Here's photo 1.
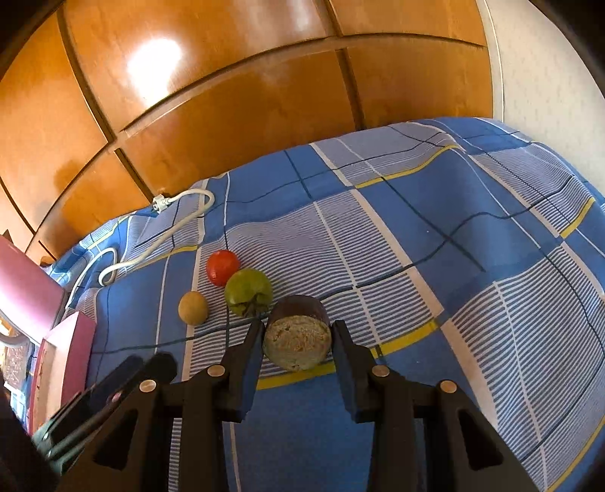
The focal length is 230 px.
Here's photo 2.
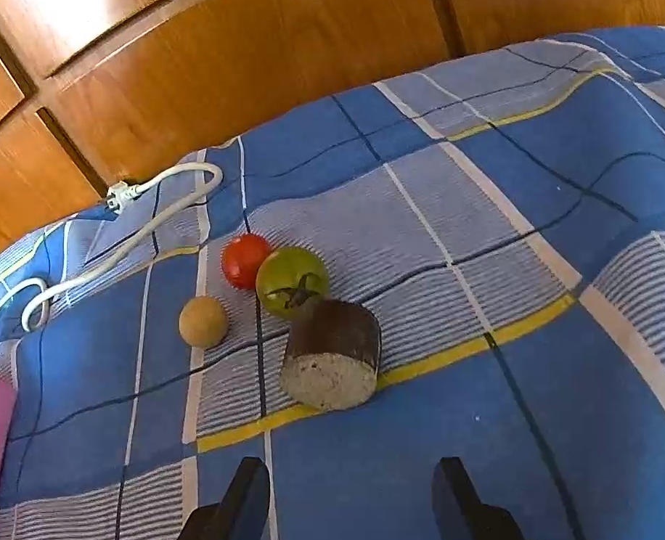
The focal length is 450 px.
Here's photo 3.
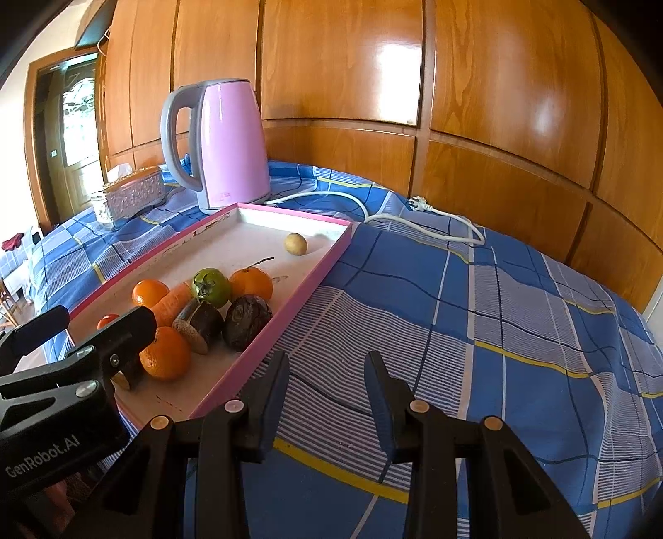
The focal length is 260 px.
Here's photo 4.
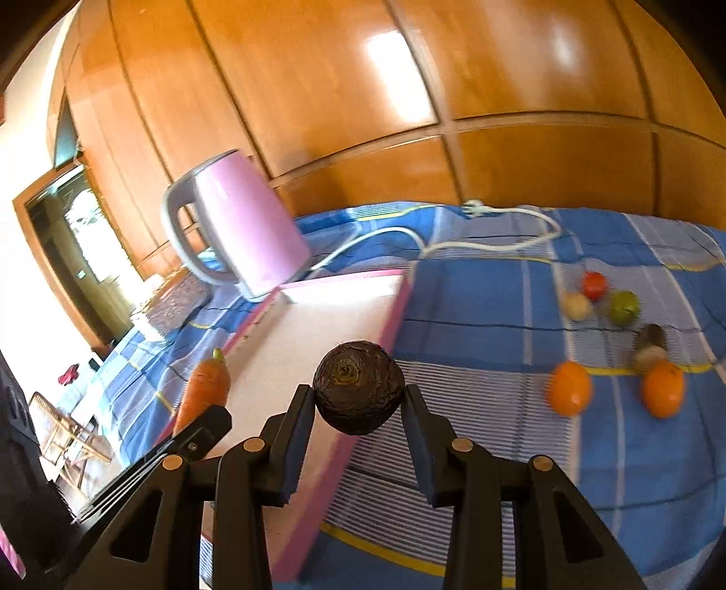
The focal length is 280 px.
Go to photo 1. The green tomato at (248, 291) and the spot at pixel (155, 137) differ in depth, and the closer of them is the green tomato at (248, 291).
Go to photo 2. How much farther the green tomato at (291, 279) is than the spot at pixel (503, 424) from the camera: 6.2 centimetres.
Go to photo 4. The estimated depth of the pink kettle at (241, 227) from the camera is 37.0 centimetres.
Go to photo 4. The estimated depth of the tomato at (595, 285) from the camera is 19.5 centimetres.
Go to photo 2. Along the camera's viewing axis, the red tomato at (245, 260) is 23.1 centimetres out.
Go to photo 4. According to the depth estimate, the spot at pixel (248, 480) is 6.2 centimetres from the camera.
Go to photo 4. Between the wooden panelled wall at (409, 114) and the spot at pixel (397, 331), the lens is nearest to the spot at pixel (397, 331).
